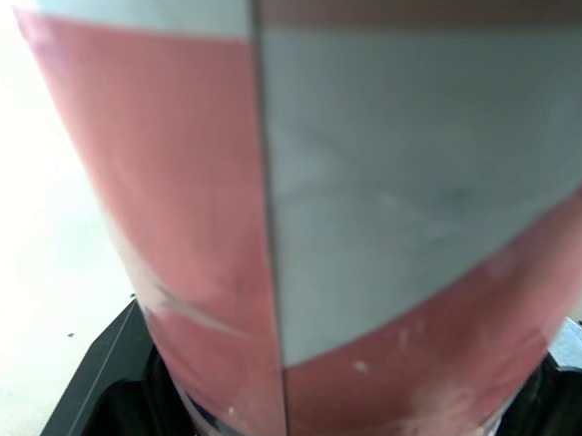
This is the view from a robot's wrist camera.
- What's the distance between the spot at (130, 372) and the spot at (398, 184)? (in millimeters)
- My estimate is 50mm.
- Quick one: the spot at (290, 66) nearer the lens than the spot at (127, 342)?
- yes
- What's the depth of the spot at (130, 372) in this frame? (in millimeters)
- About 62mm.
